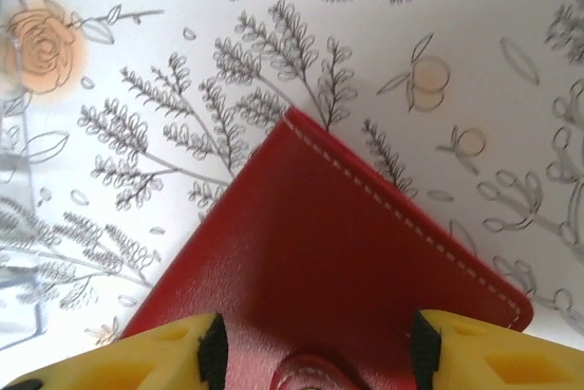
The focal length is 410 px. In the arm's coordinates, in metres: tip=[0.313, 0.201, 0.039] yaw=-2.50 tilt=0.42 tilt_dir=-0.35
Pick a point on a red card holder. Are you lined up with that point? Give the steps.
Red card holder: pixel (317, 262)
Where the gripper would land: (331, 307)
Error right in the picture ≈ -0.003 m
Error up in the picture ≈ 0.012 m
Picture right, in the arm's axes = (cos(yaw), sin(yaw)) = (cos(-2.50), sin(-2.50)) = (-0.801, -0.598)
Picture up, in the arm's axes = (-sin(yaw), cos(yaw)) = (0.598, -0.801)
Move = error right · picture right + error up · picture up = -0.003 · (-0.801, -0.598) + 0.012 · (0.598, -0.801) = (0.010, -0.008) m
New position = tip + move = (0.313, 0.201) + (0.010, -0.008) = (0.323, 0.193) m
Distance to move = √(0.010² + (-0.008)²) = 0.013 m
Lined up (within 0.02 m)? 0.013 < 0.02, so yes
